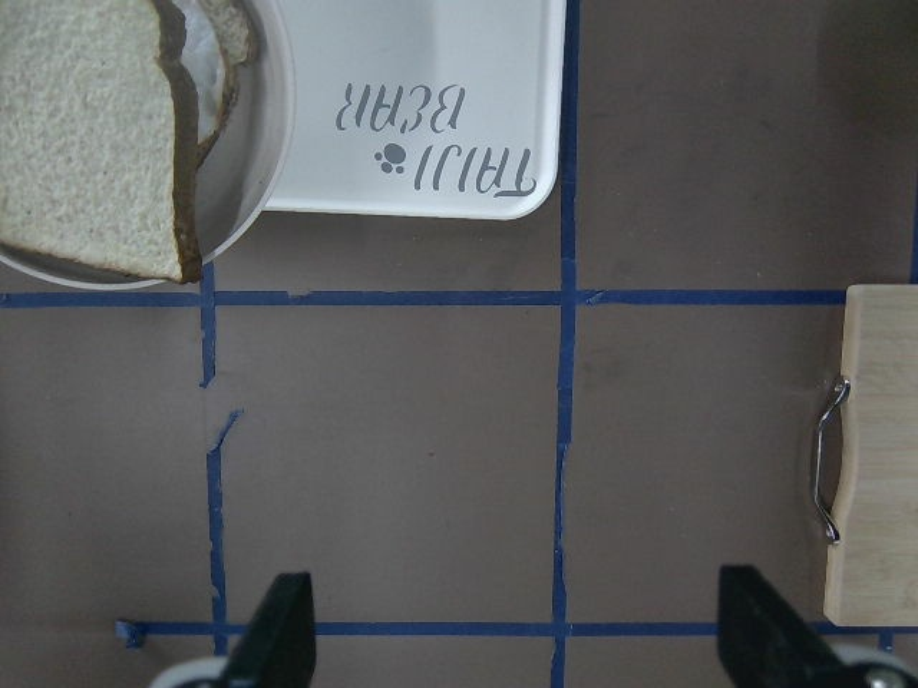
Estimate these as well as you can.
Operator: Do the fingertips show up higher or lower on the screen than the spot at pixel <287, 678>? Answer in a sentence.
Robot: In the picture, the fingertips appear higher than the spot at pixel <287, 678>.
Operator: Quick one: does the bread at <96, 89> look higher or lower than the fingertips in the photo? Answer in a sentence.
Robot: In the photo, the bread at <96, 89> appears higher than the fingertips.
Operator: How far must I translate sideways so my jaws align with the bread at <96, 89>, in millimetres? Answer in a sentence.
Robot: Lining my fingers up with the bread at <96, 89> takes a sideways move of 167 millimetres to the left.
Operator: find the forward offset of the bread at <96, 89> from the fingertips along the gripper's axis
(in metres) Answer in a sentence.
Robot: In the pointing direction, the distance still to close between the jaws and the bread at <96, 89> is 0.138 metres.
